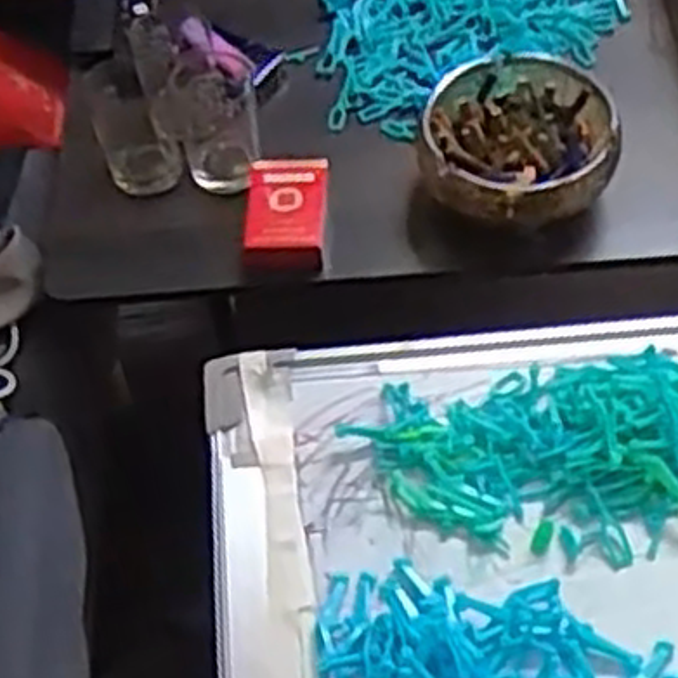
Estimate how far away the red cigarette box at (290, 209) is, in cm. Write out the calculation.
Edges: (285, 160), (285, 273)
Real size ≈ 8.4 cm
Apparent size = 273 − 160 = 113 px
Focal length ≈ 1170 px
Depth = focal length × real size ÷ apparent size = 1170 × 8.4 ÷ 113 = 87.0 cm
